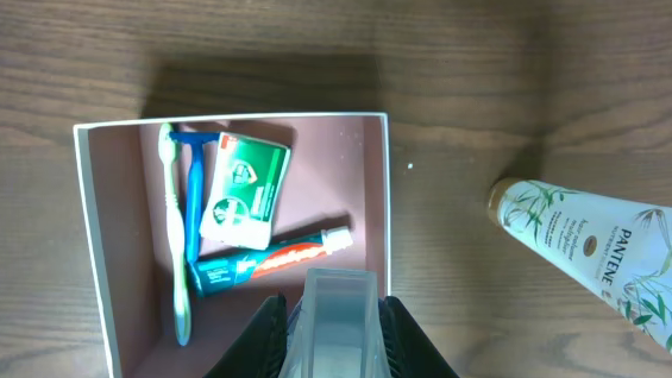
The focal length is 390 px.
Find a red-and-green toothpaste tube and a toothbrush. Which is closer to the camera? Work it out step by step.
Red-and-green toothpaste tube: at (219, 272), depth: about 33.3 cm
Toothbrush: at (165, 145), depth: about 30.2 cm
Compare the depths: 30.2 < 33.3
Answer: toothbrush
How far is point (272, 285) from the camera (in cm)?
34.7
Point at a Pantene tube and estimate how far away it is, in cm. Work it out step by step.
Pixel: (634, 247)
Edges: (598, 295), (665, 207)
Span in the image = sqrt((665 - 598)^2 + (295 - 207)^2) = 111 px
True span: about 5.9 cm
Distance = focal length * true span / span in the image = 390 * 5.9 / 111 = 20.7 cm
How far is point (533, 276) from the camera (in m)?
0.367
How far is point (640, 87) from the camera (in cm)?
34.3
